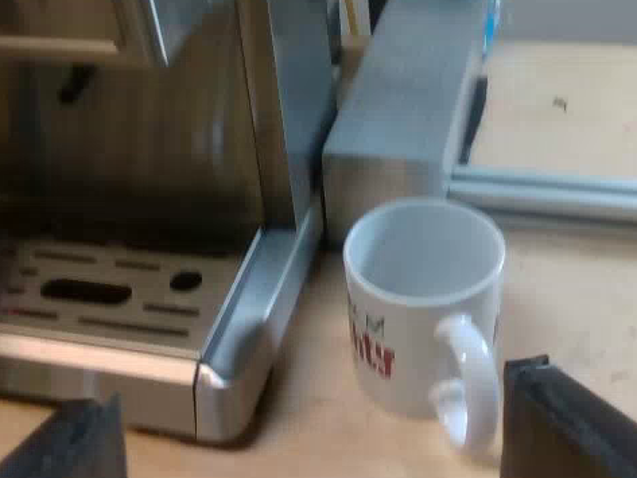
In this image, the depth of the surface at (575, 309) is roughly 50.3 cm.
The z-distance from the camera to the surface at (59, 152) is 51.1 cm.
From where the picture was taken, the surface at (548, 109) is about 66.5 cm away.
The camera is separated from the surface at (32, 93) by 48.6 cm.
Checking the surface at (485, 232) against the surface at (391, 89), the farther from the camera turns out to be the surface at (391, 89).
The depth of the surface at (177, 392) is 42.1 cm.
